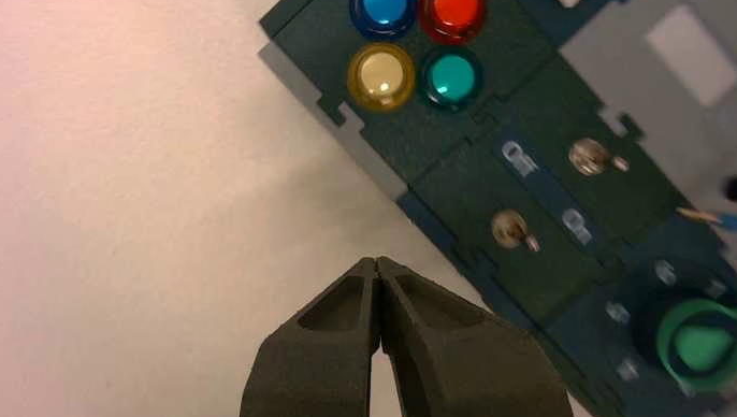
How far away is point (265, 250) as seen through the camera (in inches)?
10.53

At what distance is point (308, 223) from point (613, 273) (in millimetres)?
162

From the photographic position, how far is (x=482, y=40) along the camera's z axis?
22.4 centimetres

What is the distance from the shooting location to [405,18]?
0.701 ft

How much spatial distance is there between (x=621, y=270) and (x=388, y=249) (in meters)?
0.120

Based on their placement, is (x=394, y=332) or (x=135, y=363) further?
(x=135, y=363)

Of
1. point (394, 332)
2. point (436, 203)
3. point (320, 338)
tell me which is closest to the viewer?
point (320, 338)

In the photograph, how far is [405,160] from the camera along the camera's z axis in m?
0.229

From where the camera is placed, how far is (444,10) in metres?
0.210

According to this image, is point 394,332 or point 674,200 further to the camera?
point 674,200

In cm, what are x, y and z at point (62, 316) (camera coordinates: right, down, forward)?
(-18.2, 6.5, 26.8)

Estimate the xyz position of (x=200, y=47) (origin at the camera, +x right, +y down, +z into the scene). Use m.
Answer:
(-0.095, -0.091, 0.254)

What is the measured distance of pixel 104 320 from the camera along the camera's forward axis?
0.884 feet

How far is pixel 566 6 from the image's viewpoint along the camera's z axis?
225 millimetres

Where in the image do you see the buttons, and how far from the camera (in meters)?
[386, 4], 0.211 meters

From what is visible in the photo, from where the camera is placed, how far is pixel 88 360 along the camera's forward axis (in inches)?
10.70

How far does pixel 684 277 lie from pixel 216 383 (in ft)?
0.863

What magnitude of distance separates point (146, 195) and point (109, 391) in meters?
0.122
